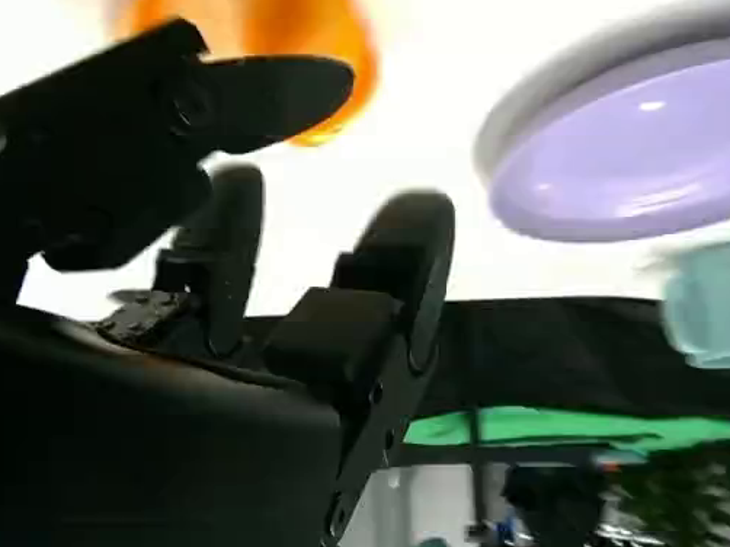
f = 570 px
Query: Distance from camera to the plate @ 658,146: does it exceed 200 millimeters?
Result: yes
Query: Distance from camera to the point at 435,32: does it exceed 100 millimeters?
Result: yes
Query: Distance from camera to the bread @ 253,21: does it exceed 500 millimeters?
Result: no
